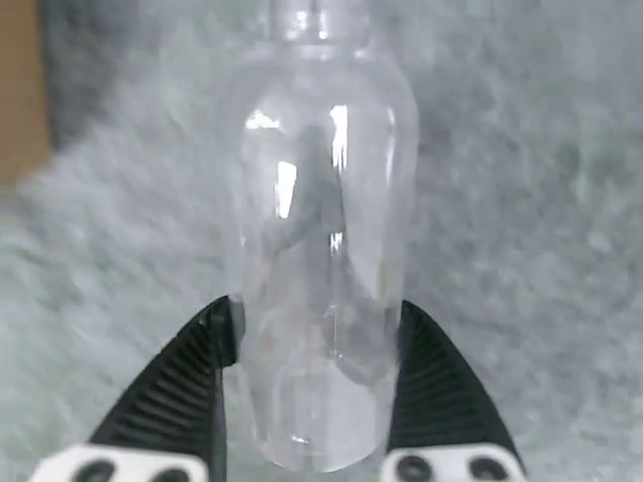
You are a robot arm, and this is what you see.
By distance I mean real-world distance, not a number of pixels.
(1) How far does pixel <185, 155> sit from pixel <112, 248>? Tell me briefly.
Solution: Close to 3.8 cm.
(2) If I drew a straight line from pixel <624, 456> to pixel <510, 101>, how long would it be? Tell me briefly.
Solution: 13.5 cm
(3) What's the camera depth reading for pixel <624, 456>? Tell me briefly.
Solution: Pixel <624, 456> sits about 15.9 cm away.
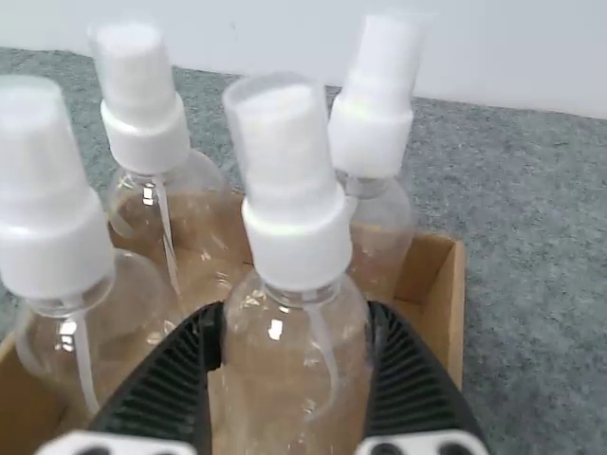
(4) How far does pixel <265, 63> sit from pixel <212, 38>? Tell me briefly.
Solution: Close to 4.6 cm.
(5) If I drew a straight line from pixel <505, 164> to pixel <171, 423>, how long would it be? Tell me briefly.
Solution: 27.0 cm
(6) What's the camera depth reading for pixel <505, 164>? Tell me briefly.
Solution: Pixel <505, 164> sits about 28.8 cm away.
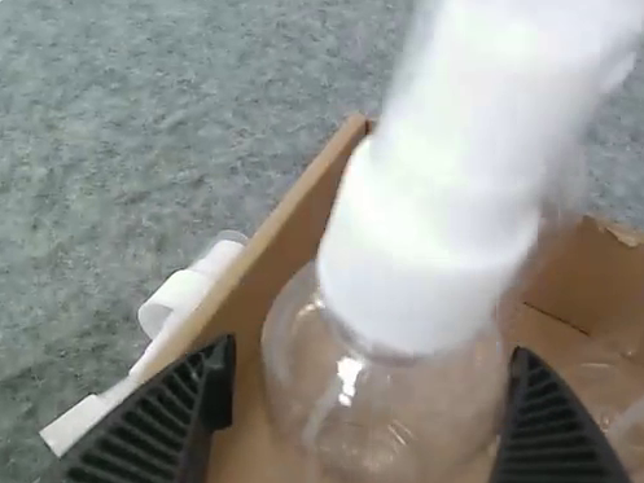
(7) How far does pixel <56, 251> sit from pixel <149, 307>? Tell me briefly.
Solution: Close to 4.4 cm.
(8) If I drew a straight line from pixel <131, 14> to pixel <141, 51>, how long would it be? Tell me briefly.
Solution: 2.9 cm
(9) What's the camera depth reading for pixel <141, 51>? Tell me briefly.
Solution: Pixel <141, 51> sits about 26.8 cm away.
